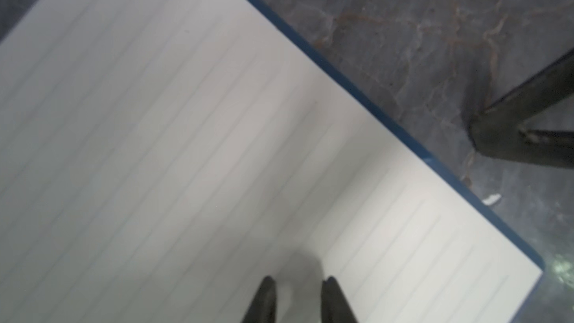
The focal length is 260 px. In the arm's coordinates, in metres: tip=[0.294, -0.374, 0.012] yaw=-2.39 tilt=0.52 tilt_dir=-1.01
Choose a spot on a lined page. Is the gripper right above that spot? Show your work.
Lined page: at (154, 161)
Spot straight below the gripper: (299, 278)
Gap right in the picture ≈ -0.052 m
Gap up in the picture ≈ 0.042 m
Picture right, in the arm's axes = (cos(yaw), sin(yaw)) = (cos(-2.39), sin(-2.39)) = (-0.731, -0.683)
Picture up, in the arm's axes = (-sin(yaw), cos(yaw)) = (0.683, -0.731)
Move = gap right × picture right + gap up × picture up = -0.052 × (-0.731, -0.683) + 0.042 × (0.683, -0.731) = (0.067, 0.005) m
New position = tip + move = (0.294, -0.374) + (0.067, 0.005) = (0.361, -0.369) m
Distance to move = √(0.067² + 0.005²) = 0.067 m
Lined up (within 0.02 m)? 0.067 ≥ 0.02, so no
